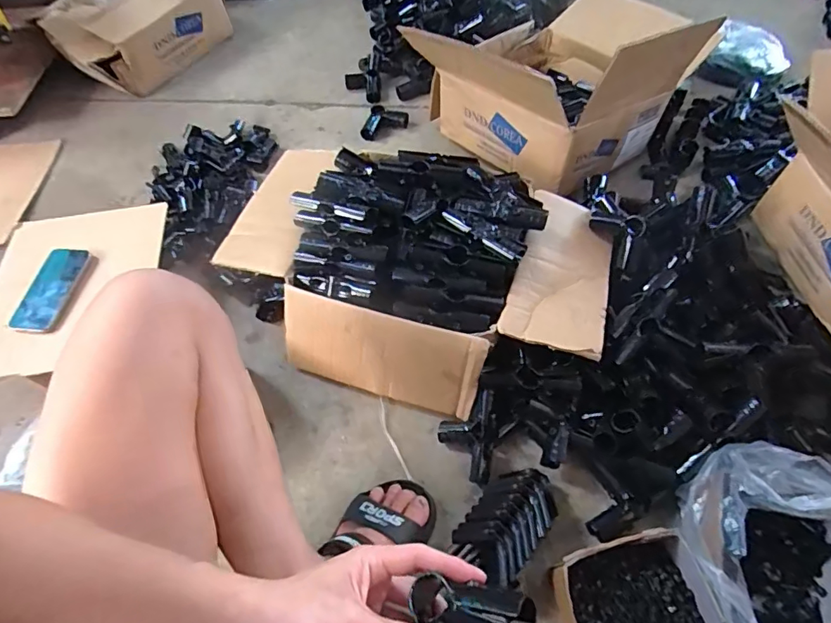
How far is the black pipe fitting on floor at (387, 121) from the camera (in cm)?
107.5
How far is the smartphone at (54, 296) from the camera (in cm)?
76.5
